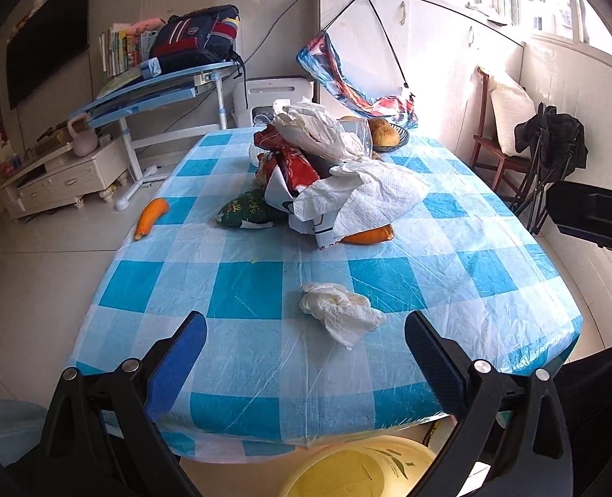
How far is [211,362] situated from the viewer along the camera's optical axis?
139mm

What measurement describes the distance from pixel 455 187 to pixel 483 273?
16.6cm

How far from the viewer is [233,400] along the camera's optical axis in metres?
0.121

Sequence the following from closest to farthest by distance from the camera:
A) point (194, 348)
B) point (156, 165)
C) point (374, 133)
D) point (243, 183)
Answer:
point (194, 348) < point (243, 183) < point (374, 133) < point (156, 165)

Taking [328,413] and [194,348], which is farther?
[328,413]

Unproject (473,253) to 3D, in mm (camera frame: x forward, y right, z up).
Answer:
(209, 167, -6)

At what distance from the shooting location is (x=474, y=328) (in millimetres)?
149

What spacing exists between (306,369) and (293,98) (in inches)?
42.97

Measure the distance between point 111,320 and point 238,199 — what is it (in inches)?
6.40

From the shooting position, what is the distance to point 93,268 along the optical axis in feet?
2.446

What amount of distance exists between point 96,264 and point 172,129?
866mm

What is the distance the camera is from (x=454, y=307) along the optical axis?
0.167 metres

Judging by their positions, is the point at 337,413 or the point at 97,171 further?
the point at 97,171

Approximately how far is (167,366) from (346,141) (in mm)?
183

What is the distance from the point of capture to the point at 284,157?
0.639 ft

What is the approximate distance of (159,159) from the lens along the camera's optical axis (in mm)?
1316

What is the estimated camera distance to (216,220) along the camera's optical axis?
23.0 cm

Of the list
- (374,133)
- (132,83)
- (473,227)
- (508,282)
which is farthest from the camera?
(132,83)

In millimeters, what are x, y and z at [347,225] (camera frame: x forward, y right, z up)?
(151, 25, 14)

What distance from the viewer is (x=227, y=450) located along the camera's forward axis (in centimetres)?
18.7

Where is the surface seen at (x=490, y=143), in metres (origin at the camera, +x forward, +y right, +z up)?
(0.957, 0.977, 0.547)

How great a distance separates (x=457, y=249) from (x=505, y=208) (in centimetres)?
15.5

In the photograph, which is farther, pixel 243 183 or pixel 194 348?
pixel 243 183
